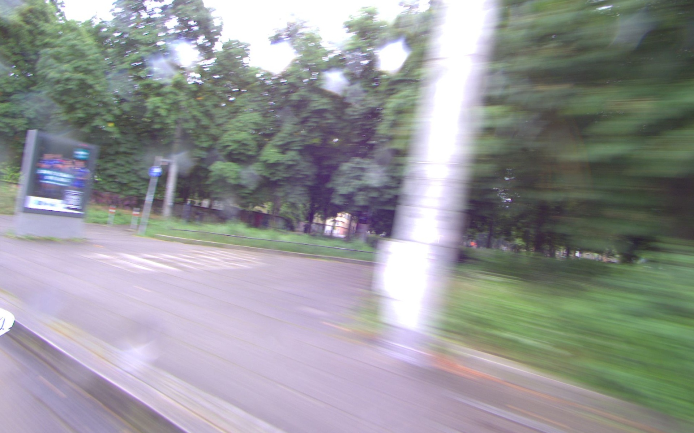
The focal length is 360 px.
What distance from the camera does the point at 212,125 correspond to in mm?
23816

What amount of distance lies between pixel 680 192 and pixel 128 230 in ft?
63.7

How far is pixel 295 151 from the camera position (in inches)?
868

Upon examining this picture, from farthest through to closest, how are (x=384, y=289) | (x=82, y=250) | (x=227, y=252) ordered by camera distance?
(x=227, y=252)
(x=82, y=250)
(x=384, y=289)

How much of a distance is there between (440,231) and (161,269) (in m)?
5.90

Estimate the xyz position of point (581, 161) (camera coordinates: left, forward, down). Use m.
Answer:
(-3.42, 5.24, -0.92)

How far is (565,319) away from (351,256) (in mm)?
10349

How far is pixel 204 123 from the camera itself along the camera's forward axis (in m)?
23.2

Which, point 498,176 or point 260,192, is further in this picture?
point 260,192

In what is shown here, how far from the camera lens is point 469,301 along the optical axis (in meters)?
5.33

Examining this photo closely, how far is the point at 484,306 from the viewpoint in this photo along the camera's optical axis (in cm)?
499

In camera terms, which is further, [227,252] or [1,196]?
[1,196]

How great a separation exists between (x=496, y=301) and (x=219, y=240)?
1117 centimetres

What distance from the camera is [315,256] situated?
526 inches

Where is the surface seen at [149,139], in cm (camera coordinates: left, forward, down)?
(1319, 2364, -553)

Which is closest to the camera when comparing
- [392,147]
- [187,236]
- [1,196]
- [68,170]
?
[392,147]

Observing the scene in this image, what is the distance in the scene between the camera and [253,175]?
75.0ft

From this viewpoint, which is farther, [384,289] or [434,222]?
[384,289]

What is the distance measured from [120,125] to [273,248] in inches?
637

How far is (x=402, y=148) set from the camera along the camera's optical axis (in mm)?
7110

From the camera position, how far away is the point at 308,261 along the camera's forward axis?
1214 cm

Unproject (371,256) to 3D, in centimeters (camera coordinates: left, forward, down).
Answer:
(-88, 1409, 113)

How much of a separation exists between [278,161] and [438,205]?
62.3 ft
